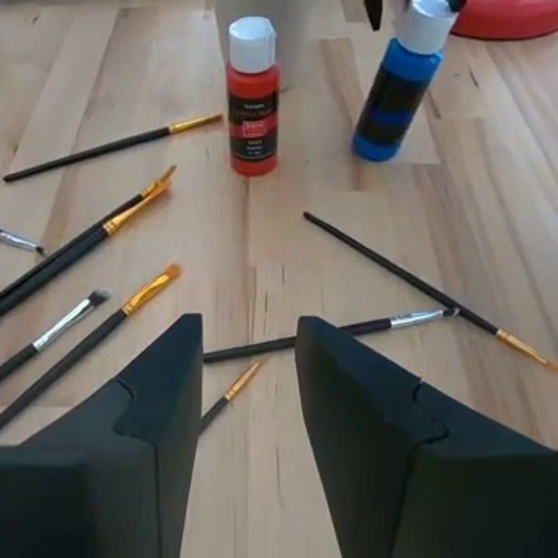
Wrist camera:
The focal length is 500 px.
Input: Distance the end effector must still advance to draw even with the bottle at (253, 68) (centimetres)?
Output: 22.6
